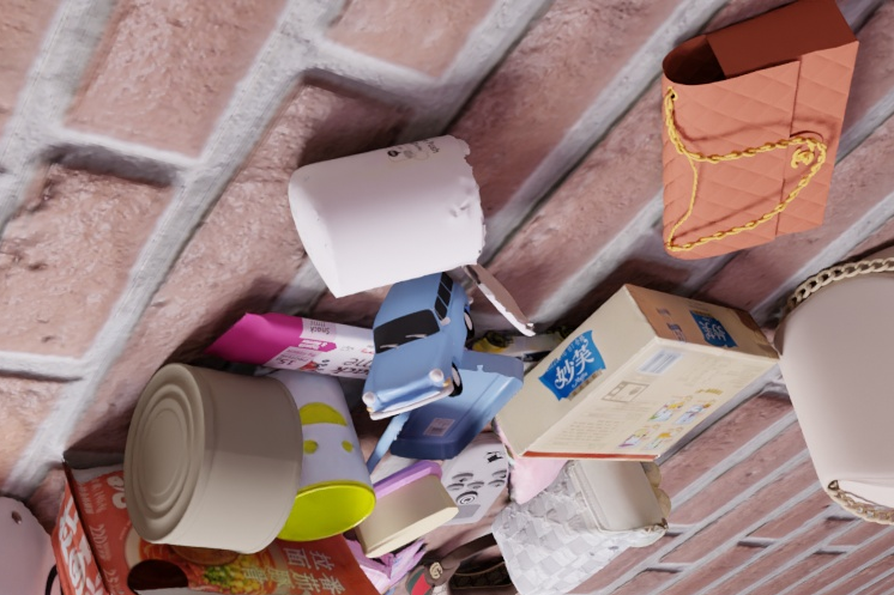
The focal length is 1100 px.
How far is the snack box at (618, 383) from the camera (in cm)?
89.1
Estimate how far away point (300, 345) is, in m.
0.784
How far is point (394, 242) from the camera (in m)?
0.624
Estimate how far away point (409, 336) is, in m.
0.689
